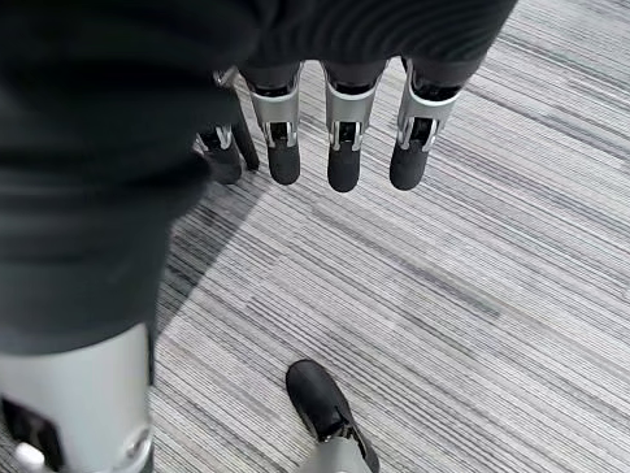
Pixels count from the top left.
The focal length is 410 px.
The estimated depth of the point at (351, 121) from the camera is 16 cm.
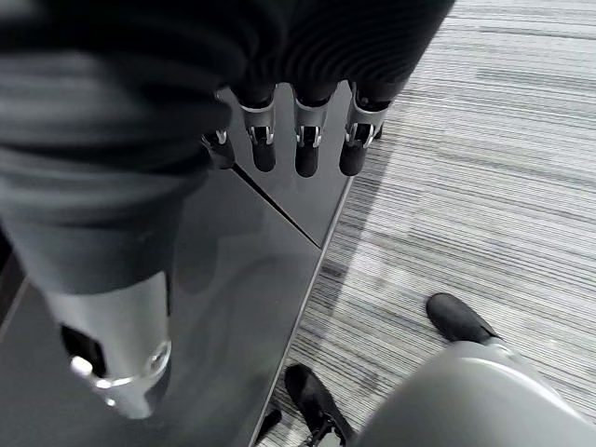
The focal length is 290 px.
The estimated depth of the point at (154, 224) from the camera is 7 cm.
